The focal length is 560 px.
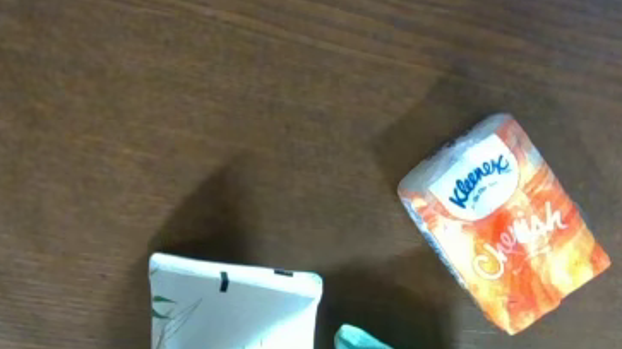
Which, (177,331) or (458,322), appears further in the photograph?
(458,322)

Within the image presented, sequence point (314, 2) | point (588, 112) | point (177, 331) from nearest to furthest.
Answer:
point (177, 331) → point (314, 2) → point (588, 112)

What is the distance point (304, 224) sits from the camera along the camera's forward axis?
23.5 centimetres

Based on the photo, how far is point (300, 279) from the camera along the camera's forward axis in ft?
0.640

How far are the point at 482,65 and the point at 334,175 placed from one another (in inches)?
3.08

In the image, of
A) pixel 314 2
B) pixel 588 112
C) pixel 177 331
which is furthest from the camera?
pixel 588 112

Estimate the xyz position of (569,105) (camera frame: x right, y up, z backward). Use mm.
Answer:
(113, 30, -250)

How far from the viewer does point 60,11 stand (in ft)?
0.706

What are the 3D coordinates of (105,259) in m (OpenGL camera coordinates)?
(-0.085, -0.035, -0.223)

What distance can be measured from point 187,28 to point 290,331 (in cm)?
12.4

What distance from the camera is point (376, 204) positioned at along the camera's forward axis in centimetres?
23.9

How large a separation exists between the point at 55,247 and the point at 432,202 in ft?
0.499

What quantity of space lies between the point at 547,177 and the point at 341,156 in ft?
0.266

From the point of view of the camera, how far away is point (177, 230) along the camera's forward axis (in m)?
0.227

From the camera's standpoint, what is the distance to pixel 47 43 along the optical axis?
8.46 inches

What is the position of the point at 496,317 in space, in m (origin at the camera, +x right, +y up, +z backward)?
(0.074, -0.058, -0.223)

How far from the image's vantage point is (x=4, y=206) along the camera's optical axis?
0.215m

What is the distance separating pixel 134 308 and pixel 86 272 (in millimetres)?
25

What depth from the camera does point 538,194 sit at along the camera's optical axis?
0.721 feet

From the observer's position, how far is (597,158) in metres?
0.253

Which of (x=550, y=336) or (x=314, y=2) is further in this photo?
(x=550, y=336)

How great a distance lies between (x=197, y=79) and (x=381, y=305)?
12.3cm

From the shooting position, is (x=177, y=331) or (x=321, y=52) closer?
(x=177, y=331)
